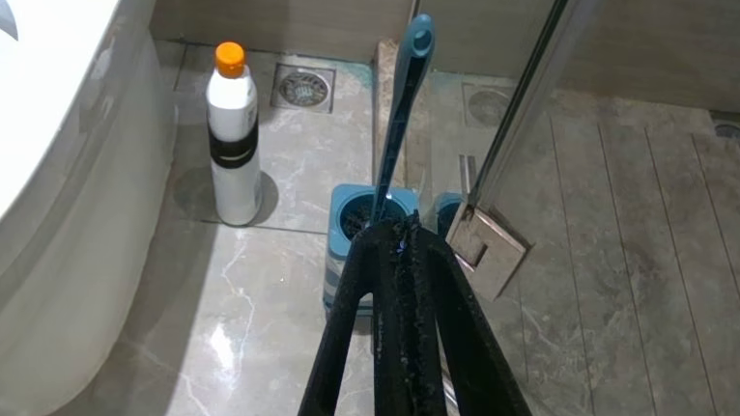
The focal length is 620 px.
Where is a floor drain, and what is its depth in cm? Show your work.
Location: (301, 82)
Edges: (274, 84), (330, 91)
Size in pixels = sqrt((330 - 274)**2 + (91 - 84)**2) = 56 px
Real size ~ 8.4 cm
Depth = focal length * real size / size in pixels = 620 * 8.4 / 56 = 93.0 cm
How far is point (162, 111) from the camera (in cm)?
75.3
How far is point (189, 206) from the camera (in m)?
0.799
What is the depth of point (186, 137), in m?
0.847
